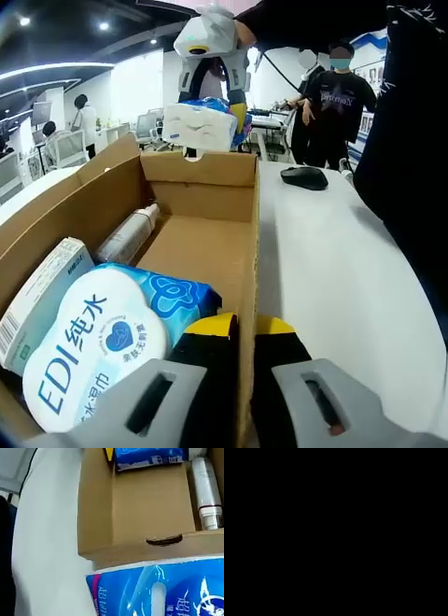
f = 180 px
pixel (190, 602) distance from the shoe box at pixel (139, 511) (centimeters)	19.3
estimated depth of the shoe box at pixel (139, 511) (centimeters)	24.6
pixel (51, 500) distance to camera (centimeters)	32.0
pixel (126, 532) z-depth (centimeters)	24.4
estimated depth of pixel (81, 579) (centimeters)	24.9
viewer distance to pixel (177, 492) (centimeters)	23.7
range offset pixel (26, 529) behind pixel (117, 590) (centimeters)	24.4
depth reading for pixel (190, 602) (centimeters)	6.1
